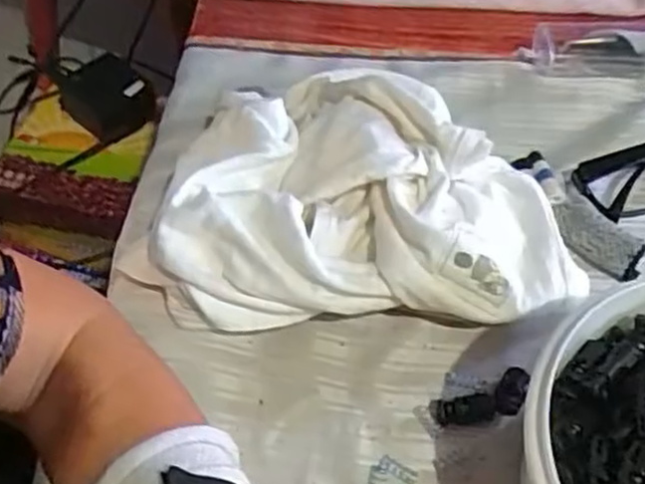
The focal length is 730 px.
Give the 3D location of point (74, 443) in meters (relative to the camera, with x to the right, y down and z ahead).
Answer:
(-0.096, 0.078, 0.283)

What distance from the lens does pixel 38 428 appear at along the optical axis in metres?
0.290

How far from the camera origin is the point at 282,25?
0.591m

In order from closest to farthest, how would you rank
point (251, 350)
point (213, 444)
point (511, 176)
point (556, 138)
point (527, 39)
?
point (213, 444)
point (251, 350)
point (511, 176)
point (556, 138)
point (527, 39)

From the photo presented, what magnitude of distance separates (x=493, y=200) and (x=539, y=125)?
0.105 meters

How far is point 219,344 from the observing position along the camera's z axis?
0.372 metres

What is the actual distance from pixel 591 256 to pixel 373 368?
141 mm

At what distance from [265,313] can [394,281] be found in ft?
0.214

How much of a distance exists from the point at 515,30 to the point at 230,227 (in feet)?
1.025

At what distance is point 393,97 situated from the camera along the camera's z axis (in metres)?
0.405

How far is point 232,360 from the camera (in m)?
0.368

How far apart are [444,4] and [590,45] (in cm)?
13.5

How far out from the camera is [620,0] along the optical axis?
562 mm

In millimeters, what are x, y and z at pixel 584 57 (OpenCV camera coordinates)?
(180, -126, 499)

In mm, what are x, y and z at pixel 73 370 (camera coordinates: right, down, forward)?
(-100, 52, 293)

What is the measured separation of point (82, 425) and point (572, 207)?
0.953ft

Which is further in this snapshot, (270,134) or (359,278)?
(270,134)

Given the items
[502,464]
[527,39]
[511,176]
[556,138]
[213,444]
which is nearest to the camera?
[213,444]

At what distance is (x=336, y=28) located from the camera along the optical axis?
1.880ft

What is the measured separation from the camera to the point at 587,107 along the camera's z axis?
47.8 centimetres

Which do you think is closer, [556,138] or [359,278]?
[359,278]

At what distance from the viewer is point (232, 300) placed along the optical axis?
1.171 ft

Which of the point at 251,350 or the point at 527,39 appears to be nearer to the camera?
the point at 251,350
